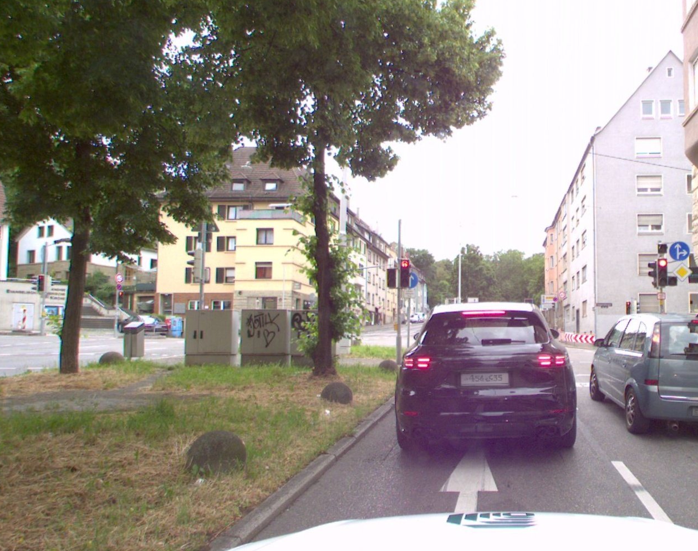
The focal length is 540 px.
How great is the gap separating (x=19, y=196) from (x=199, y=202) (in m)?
2.64

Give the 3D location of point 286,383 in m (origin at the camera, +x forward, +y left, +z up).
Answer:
(9.55, 0.96, -1.82)

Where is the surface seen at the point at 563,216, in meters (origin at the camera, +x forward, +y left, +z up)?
(50.40, -21.18, 5.92)

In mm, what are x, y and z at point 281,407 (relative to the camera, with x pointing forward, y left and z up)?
(7277, 797, -1693)

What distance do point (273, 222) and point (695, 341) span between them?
153 ft

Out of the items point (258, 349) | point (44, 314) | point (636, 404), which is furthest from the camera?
point (258, 349)

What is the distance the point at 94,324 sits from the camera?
48087 mm

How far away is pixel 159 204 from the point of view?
1148 centimetres

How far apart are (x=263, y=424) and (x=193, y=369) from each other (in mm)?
5556

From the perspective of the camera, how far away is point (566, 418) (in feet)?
16.2

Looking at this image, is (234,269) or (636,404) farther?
(234,269)

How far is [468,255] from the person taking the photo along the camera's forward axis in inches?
2425

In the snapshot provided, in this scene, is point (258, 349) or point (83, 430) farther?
point (258, 349)

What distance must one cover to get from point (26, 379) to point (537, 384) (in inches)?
374

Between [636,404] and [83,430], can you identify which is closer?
[83,430]

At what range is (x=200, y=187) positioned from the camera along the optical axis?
11655mm

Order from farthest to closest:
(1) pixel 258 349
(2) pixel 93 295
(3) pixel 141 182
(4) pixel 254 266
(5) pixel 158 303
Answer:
(2) pixel 93 295 > (5) pixel 158 303 > (4) pixel 254 266 > (1) pixel 258 349 > (3) pixel 141 182

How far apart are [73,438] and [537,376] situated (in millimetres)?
4220

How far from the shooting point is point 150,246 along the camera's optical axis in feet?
37.5

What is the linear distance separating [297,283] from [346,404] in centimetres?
4462

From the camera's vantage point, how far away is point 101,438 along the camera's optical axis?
5.44 meters

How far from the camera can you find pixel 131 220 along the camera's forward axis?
10.6 m

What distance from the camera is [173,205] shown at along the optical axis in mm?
11557
